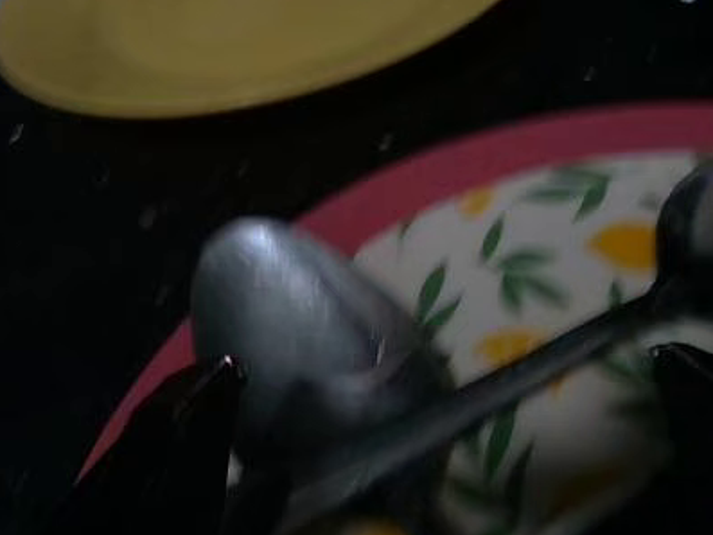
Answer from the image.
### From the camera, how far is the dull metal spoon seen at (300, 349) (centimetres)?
14.4 cm

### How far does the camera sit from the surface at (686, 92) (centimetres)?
20.6 cm

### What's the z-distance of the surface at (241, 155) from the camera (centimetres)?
22.6 cm

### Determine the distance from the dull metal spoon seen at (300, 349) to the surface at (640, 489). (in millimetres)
67 mm

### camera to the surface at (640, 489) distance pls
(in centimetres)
11.9 cm

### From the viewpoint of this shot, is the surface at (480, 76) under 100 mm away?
nope

